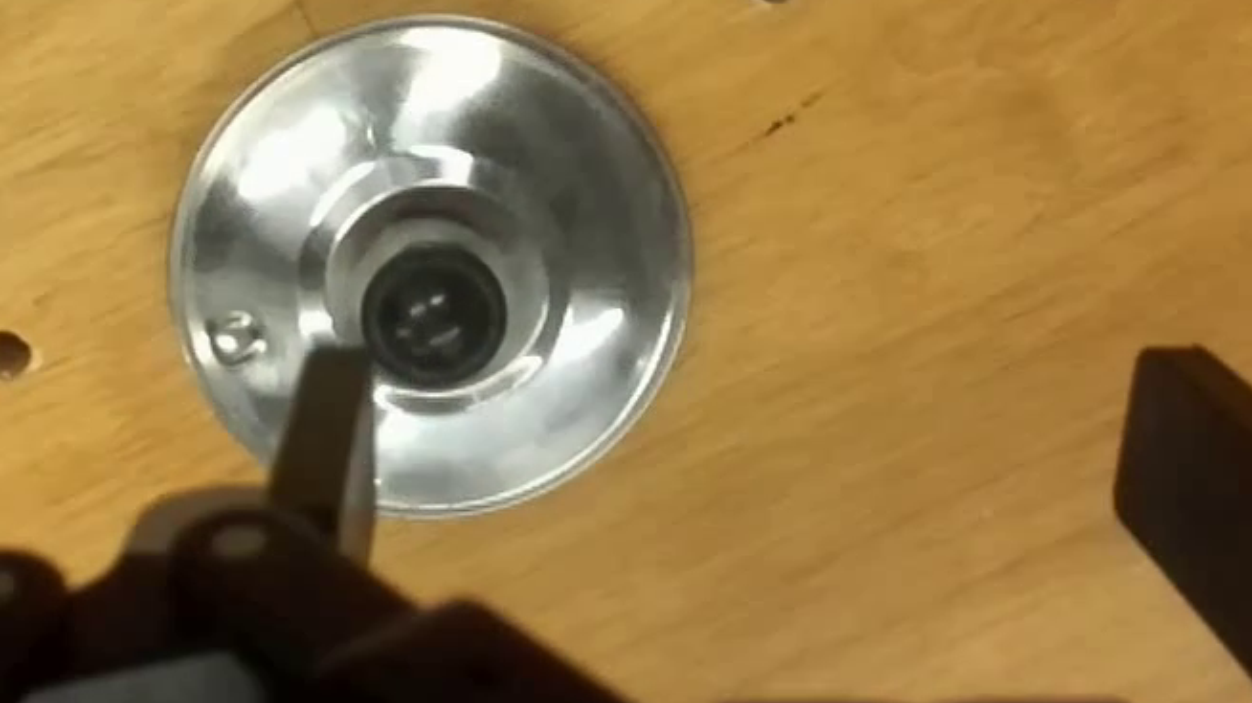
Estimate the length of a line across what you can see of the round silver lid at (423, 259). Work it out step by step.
Physical span ≈ 9.3 cm
Opposite edges: (195, 162), (669, 363)
Span in the image = sqrt((669 - 195)^2 + (363 - 162)^2) = 515 px
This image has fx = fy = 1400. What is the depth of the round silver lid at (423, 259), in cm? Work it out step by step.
Depth = focal length * physical span / span in the image = 1400 * 9.3 / 515 = 25.3 cm
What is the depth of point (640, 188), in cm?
25.0
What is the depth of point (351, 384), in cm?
14.4
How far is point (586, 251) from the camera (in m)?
0.25
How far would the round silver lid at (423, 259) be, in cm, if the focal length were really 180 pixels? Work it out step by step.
Depth = focal length * physical span / span in the image = 180 * 9.3 / 515 = 3.3 cm
